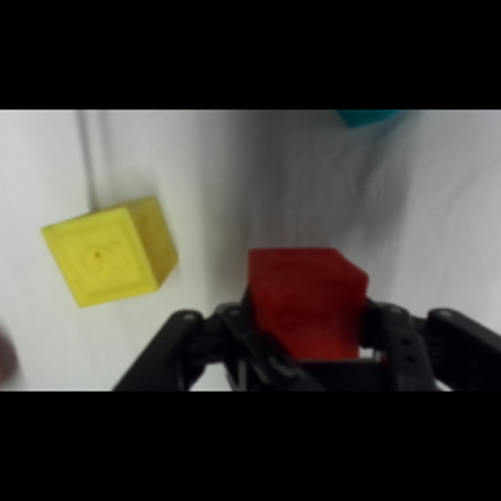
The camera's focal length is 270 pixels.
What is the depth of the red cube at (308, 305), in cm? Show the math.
True size: about 5.3 cm
Endpoints: (251, 305), (363, 305)
Size in the image = 363 - 251 = 112 px
Depth = focal length * true size / size in the image = 270 * 5.3 / 112 = 12.8 cm
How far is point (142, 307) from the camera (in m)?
0.235
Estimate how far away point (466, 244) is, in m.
0.213
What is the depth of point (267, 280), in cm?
12.4
